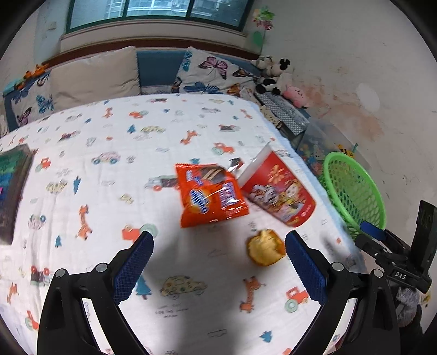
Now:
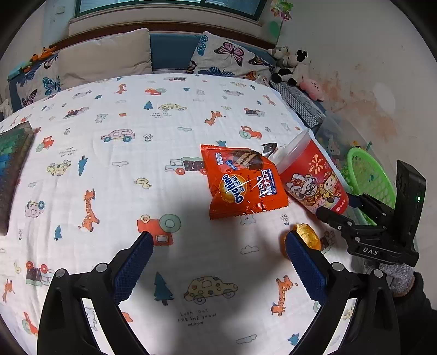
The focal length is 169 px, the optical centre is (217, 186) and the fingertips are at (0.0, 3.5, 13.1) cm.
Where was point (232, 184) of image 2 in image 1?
[198, 198]
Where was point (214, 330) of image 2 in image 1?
[187, 323]
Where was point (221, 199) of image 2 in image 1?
[189, 211]
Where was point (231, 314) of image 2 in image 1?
[202, 309]
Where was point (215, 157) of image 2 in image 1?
[186, 175]
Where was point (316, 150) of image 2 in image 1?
[277, 161]
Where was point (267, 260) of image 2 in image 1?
[234, 262]
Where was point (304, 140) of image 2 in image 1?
[263, 153]
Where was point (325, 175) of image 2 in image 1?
[287, 184]
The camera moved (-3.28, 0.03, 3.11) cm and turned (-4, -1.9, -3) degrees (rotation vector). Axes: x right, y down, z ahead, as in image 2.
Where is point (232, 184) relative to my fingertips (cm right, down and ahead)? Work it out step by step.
Same point in image 1: (198, 198)
Lens distortion: small
Corrected for the turn = (198, 198) rotated by (4, 1.9, 3) degrees = (203, 185)
Disparity in x = 203 - 232 = -29 px
Pixels from centre = 203 - 217 = -14 px
Depth = (focal length * move right - pixels from centre * move ahead) / disparity = (169 * (-3.28) - (-14) * 3.11) / (-29) = (-554.32 - (-43.54)) / (-29) = -510.78 / (-29) = 17.6 cm
Right of the camera = (x - centre x) * depth / focal length = (232 - 217) * 17.6 / 169 = 1.6 cm
Down from the camera = (y - centre y) * depth / focal length = (184 - 186) * 17.6 / 169 = -0.2 cm
Offset = (right, down, depth) - fingertips = (1.6, -0.2, 17.6) - (0.0, 3.5, 13.1) = (1.6, -3.7, 4.5) cm
Would the fingertips close on that exact spot? no
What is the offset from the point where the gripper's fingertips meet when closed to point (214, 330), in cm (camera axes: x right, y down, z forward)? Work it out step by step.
Same point in image 1: (187, 323)
Lens distortion: too large to triangulate
Depth ≈ 11.5 cm
Right of the camera ≈ -0.3 cm
Down from the camera ≈ 13.6 cm
Offset = (right, down, depth) - fingertips = (-0.3, 13.6, 11.5) - (0.0, 3.5, 13.1) = (-0.3, 10.1, -1.6) cm
Would the fingertips close on that exact spot? no
